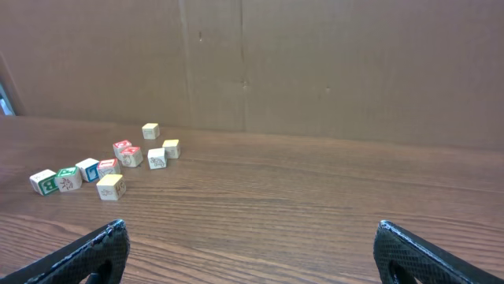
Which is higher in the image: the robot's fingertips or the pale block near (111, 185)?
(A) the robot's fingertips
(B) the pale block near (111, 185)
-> B
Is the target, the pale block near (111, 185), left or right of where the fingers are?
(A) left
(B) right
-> A
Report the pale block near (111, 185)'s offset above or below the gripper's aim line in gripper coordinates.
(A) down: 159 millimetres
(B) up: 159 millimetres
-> A
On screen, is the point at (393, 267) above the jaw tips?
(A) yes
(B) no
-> B
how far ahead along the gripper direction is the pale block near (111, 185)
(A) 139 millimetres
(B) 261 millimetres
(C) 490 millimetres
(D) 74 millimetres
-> B
